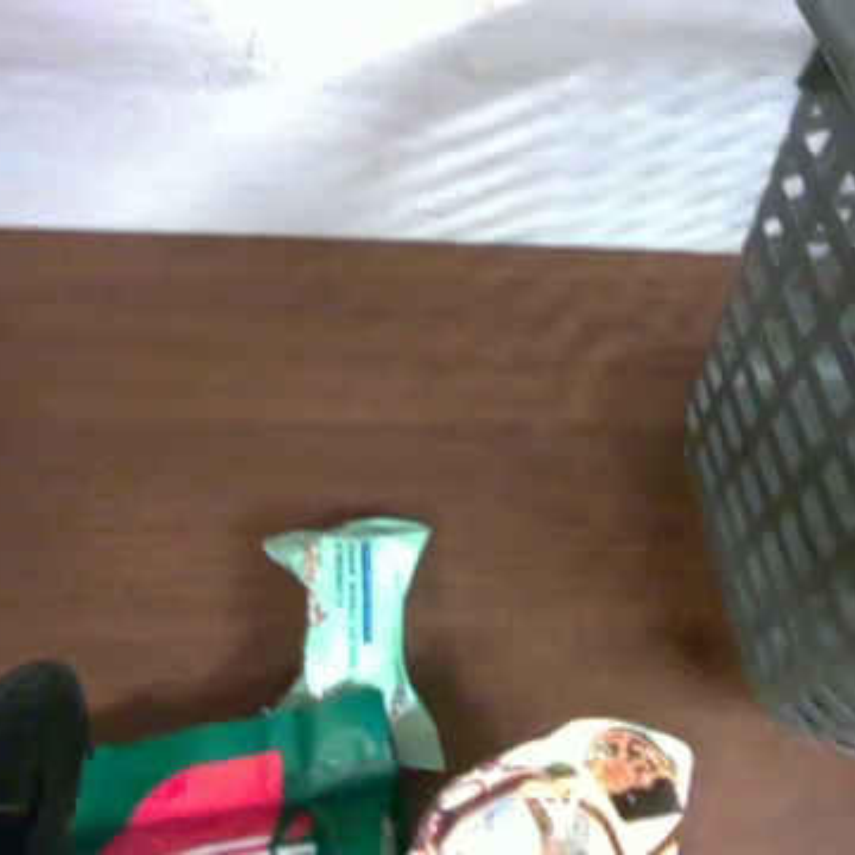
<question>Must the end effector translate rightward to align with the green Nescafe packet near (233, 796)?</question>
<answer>no</answer>
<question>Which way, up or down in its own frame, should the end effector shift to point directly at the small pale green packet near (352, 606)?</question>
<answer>down</answer>
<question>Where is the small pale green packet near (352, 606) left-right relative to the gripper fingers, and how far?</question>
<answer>left: 0.067 m</answer>
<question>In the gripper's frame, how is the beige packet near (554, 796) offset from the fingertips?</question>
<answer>right: 0.023 m, down: 0.189 m and forward: 0.136 m</answer>
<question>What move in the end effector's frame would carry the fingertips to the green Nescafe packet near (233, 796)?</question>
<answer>left: 0.107 m, down: 0.200 m and forward: 0.144 m</answer>
